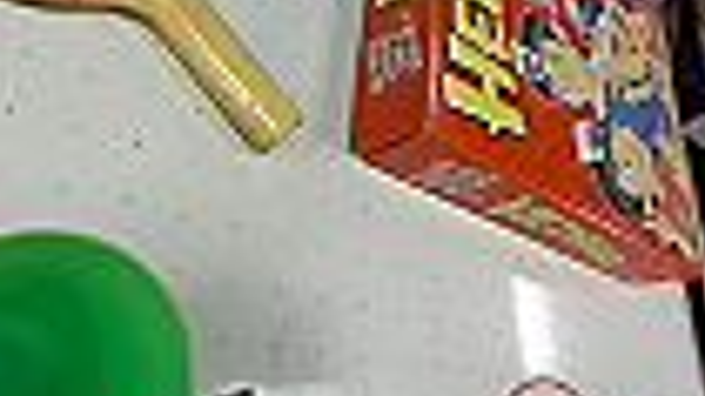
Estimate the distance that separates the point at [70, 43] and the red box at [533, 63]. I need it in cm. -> Roughly 26.3 cm.
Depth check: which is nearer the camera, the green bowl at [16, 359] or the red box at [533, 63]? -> The green bowl.
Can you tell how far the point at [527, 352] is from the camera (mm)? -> Roughly 383 mm.
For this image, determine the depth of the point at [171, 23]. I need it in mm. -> Roughly 272 mm.
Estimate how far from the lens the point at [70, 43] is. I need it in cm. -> Roughly 25.8 cm.
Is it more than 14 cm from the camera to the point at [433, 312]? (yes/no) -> Yes.
